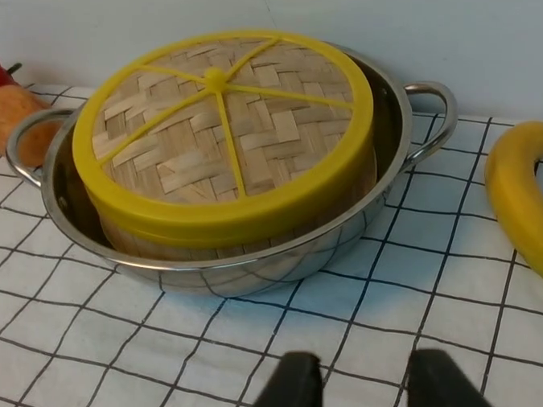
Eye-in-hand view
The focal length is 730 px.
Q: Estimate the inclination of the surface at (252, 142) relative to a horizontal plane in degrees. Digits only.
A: 12
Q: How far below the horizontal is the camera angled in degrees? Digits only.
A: 41
